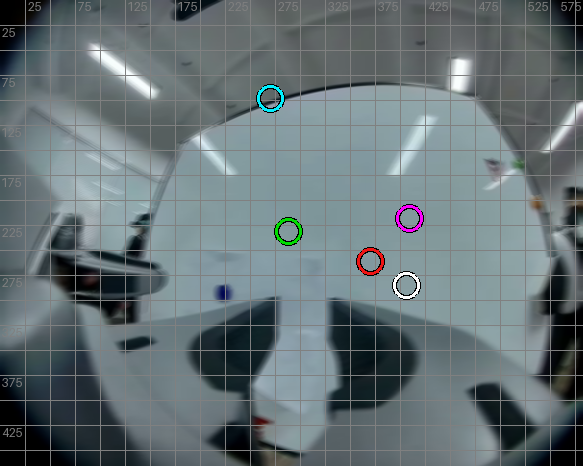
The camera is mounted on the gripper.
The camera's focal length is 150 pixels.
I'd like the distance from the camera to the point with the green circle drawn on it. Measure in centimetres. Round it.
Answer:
That's 24 centimeters.
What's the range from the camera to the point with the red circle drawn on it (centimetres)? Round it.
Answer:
About 19 centimeters from the camera.
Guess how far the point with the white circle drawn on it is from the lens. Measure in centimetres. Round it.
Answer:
The depth is 16 centimeters.
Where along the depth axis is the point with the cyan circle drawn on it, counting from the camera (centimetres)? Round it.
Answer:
It's about 204 centimeters away.
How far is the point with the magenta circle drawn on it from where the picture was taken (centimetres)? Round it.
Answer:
That's 18 centimeters.
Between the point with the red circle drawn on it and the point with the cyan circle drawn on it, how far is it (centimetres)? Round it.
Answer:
It's about 309 centimeters.
